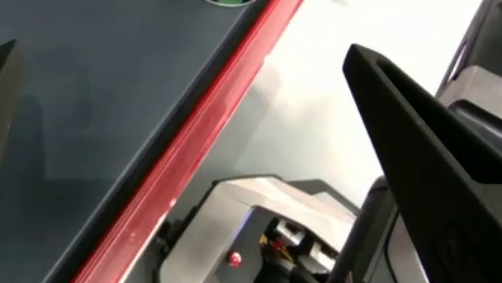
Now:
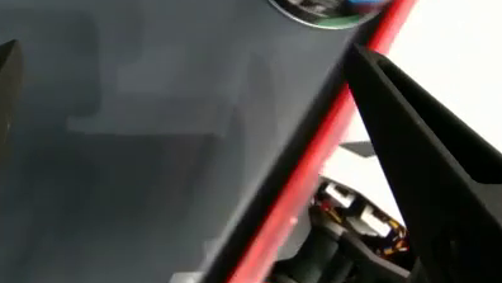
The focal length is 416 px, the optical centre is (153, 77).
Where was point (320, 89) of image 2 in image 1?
[220, 42]
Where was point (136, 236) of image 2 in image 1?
[87, 131]
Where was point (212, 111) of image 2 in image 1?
[144, 53]
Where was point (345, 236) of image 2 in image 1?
[296, 272]
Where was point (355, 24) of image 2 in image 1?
[247, 2]
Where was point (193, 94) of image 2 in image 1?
[130, 42]
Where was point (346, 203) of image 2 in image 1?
[297, 241]
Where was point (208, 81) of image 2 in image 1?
[141, 35]
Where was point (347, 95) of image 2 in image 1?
[240, 49]
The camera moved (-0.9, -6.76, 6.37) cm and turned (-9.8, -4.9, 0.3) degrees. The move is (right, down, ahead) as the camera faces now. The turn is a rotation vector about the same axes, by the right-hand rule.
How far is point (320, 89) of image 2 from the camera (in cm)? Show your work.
In image 1: (220, 42)
Lens distortion: small
Without the rotation = (220, 42) rotated by (9.8, 4.9, -0.3) degrees = (259, -33)
Parallax in y = -33 - 89 = -122 px
Pixels from centre = -33 - 77 = -110 px
Depth = (focal length · move down - pixels from centre · move ahead) / parallax = (416 · (-6.76) - (-110) · 6.37) / (-122) = (-2812.16 - (-700.7)) / (-122) = -2111.46 / (-122) = 17.3 cm
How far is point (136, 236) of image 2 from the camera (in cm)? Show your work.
In image 1: (87, 131)
Lens distortion: small
Without the rotation = (87, 131) rotated by (9.8, 4.9, -0.3) degrees = (124, 60)
Parallax in y = 60 - 236 = -176 px
Pixels from centre = 60 - 77 = -17 px
Depth = (focal length · move down - pixels from centre · move ahead) / parallax = (416 · (-6.76) - (-17) · 6.37) / (-176) = (-2812.16 - (-108.29)) / (-176) = -2703.87 / (-176) = 15.4 cm
